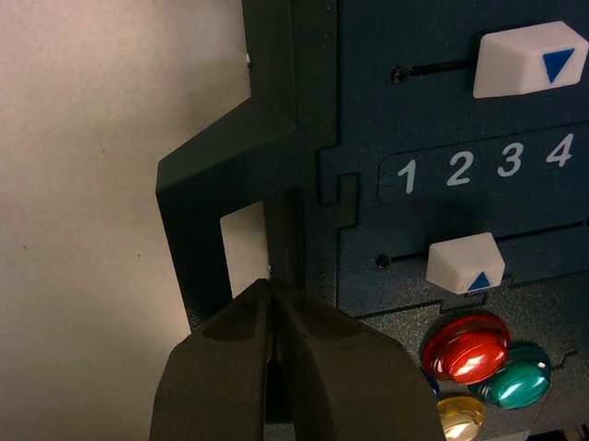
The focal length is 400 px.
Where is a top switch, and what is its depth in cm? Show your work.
Location: (532, 55)
Endpoints: (523, 28), (535, 91)
Apparent size = sqrt((535 - 523)^2 + (91 - 28)^2) = 64 px
True size ≈ 1.5 cm
Distance from the camera = focal length * true size / apparent size = 400 * 1.5 / 64 = 9.4 cm
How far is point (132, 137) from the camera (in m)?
0.171
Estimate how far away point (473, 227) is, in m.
0.121
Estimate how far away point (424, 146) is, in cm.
10.5
